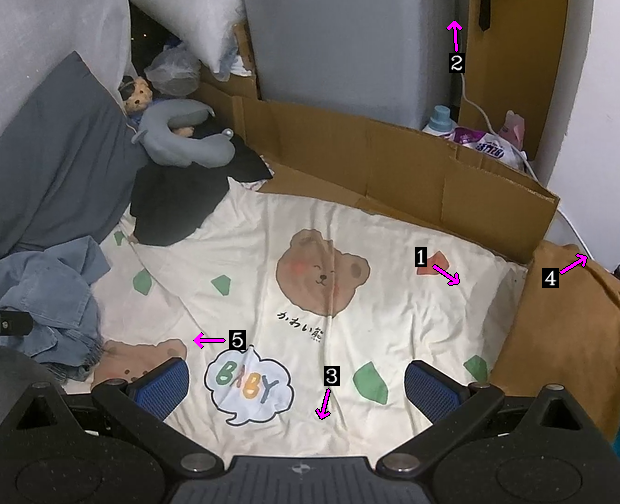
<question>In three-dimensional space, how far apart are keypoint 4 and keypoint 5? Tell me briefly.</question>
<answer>76.0 centimetres or so.</answer>
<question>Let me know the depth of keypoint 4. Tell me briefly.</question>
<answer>The camera is 49.4 centimetres from keypoint 4.</answer>
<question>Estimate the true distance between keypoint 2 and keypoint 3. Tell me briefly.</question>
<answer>They're about 99.1 centimetres apart.</answer>
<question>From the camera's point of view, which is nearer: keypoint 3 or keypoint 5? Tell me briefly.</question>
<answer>Keypoint 3 is nearer.</answer>
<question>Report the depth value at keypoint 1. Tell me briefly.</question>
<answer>Estimated at 65.3 centimetres.</answer>
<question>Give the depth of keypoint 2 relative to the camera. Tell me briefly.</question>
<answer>I'd say 72.9 centimetres.</answer>
